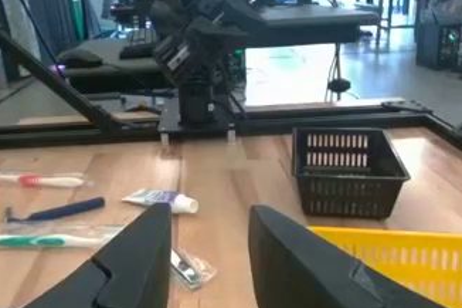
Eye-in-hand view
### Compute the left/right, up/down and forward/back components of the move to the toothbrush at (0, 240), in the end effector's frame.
Left: 7.6 in / down: 8.2 in / forward: 12.4 in

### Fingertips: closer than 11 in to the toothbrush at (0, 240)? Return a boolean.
False

